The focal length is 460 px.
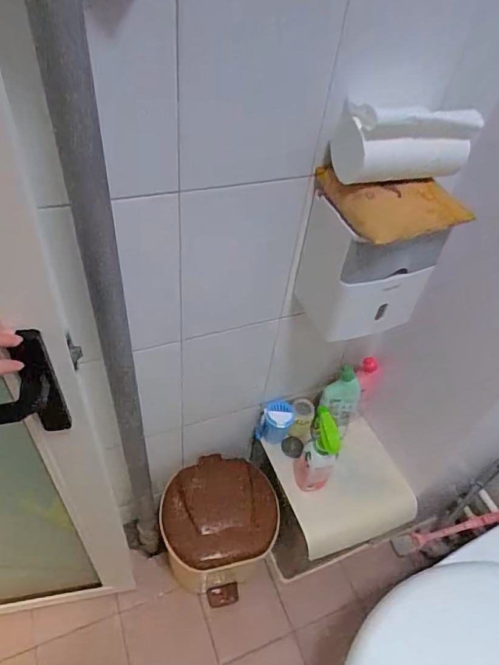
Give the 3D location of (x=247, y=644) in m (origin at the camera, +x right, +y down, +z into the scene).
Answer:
(-0.004, 0.782, 1.146)

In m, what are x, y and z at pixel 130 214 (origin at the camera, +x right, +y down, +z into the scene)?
(-0.162, -0.161, 0.623)

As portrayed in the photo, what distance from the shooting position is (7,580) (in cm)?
117.6

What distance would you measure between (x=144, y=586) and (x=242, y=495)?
1.295 ft

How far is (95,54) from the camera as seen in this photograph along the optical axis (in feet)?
1.164

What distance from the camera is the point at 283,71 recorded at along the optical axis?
50.8cm

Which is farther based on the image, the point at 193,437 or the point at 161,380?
the point at 193,437

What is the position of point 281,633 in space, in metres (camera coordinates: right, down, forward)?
(0.082, 0.776, 1.181)

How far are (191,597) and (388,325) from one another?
2.889 feet

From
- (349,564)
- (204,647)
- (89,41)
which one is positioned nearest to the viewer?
(89,41)

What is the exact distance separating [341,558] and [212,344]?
2.656 feet

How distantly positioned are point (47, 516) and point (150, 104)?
1.135 m

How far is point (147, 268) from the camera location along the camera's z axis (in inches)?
28.01

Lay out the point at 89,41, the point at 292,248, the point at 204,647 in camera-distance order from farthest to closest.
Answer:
the point at 204,647 > the point at 292,248 > the point at 89,41

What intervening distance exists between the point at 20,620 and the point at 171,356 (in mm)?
800

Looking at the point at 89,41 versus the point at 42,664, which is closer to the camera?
the point at 89,41

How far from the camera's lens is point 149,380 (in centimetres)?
88.3

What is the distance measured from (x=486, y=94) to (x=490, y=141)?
0.285ft

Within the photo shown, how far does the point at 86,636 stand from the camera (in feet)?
3.668

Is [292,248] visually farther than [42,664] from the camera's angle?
No

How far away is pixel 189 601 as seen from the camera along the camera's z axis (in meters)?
1.179

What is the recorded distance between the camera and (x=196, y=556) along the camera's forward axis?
39.45 inches

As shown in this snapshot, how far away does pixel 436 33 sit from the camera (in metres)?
0.648
